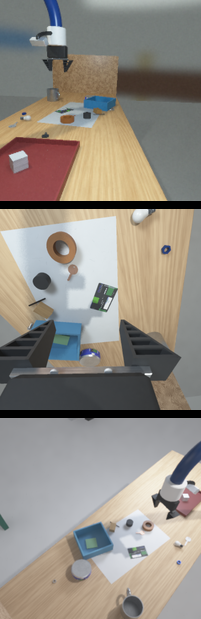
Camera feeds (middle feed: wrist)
Question: Compute the depth of the block located at (43, 310) in camera coordinates. Round it.
Answer: 34 centimetres

Question: How much more remote from the camera is the card located at (103, 297) than the cylinder located at (41, 281)? Round it.
Answer: 6 centimetres

Question: When you look at this picture and think about how far things are from the camera, which would you say is nearer, the key located at (72, 270) or the bulb located at (141, 214)?
Answer: the bulb

Question: What is the depth value of the nut located at (168, 250)? Round it.
Answer: 27 centimetres

Question: Please compare the point at (68, 211) and the point at (106, 364) and say which is nearer to the camera.
Answer: the point at (68, 211)

Question: How far into the scene is the point at (65, 245), counting from the camera? Round it.
Answer: 26 centimetres

Question: Who is nearer to the camera, the point at (149, 261) or the point at (60, 219)?
Answer: the point at (60, 219)

Question: How far off is the key located at (72, 270) from the cylinder located at (41, 281)? Round it.
Answer: 7 centimetres

